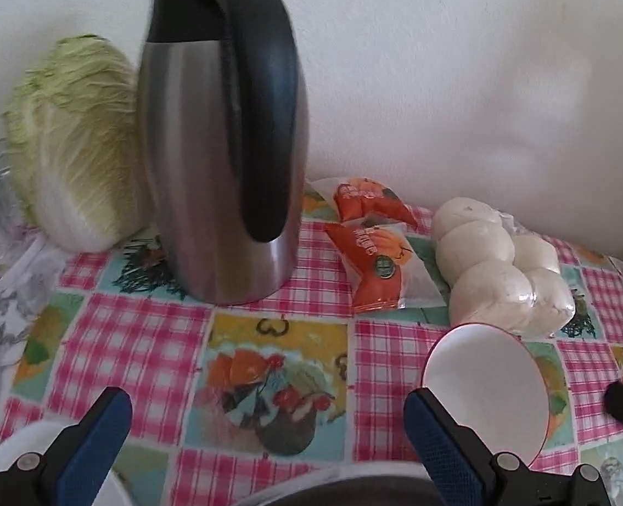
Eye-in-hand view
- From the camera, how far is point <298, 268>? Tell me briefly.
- Point <298, 268> sits about 12.6 inches away.
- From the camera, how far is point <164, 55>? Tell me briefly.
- Point <164, 55> sits about 6.0 inches away.
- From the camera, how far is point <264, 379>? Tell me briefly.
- Point <264, 379> sits about 9.3 inches away.
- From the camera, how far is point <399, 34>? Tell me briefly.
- Point <399, 34> sits about 11.6 inches away.
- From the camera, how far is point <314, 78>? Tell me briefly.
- Point <314, 78> sits about 13.2 inches away.
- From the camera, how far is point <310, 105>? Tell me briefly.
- Point <310, 105> sits about 14.1 inches away.
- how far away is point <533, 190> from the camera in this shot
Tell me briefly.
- 16.4 inches.
